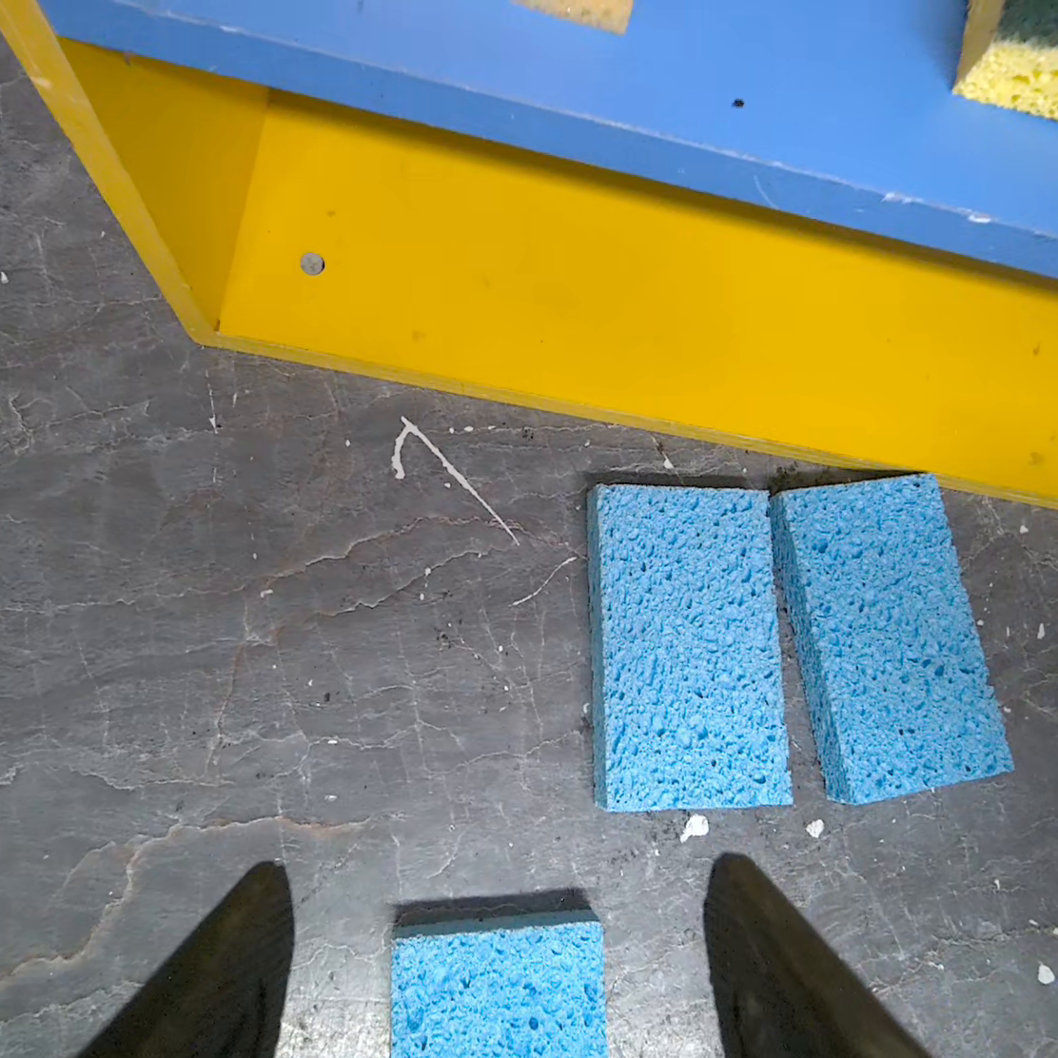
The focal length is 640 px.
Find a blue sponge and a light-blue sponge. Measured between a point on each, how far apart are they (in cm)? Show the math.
Blue sponge: pixel (879, 608), depth ≈ 26.8 cm
Light-blue sponge: pixel (499, 1056), depth ≈ 21.7 cm
Gap in the image plane ≈ 21.0 cm
Depth gap = 26.8 - 21.7 = 5.1 cm
Distance = √(gap in the image plane² + depth gap²) = √(21.0² + 5.1²) = 21.6 cm
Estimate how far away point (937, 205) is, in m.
0.150
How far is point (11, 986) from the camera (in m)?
0.213
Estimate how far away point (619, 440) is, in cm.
28.3
